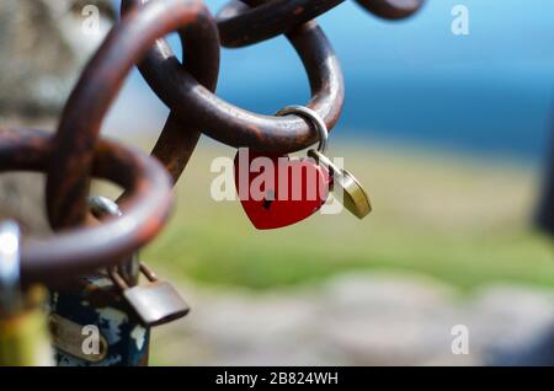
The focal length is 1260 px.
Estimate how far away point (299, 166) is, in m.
0.42
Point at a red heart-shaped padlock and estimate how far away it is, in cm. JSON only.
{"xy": [278, 188], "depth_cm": 43.7}
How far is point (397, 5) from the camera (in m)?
0.49
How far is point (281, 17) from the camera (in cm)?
44.4
